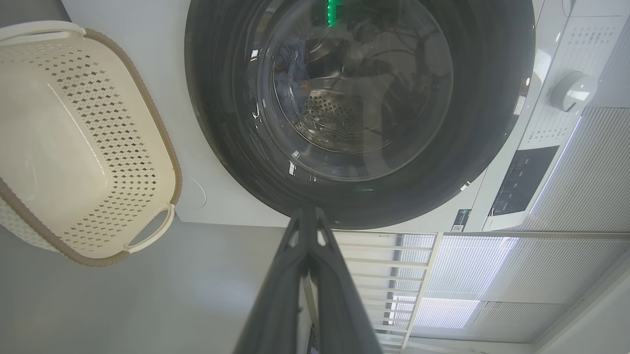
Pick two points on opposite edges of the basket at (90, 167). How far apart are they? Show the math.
Real span ≈ 29.3 cm
Endpoints: (90, 30), (90, 265)
Span in the image = 265 - 30 = 235 px
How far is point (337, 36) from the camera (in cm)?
34.8
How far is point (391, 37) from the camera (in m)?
0.336
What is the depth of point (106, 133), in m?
0.406
